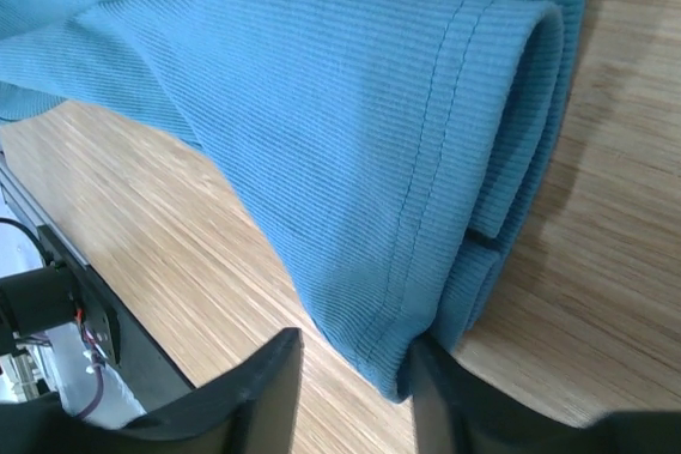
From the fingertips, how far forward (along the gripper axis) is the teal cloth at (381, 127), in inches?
0.8 in
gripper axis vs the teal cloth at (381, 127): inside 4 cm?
No
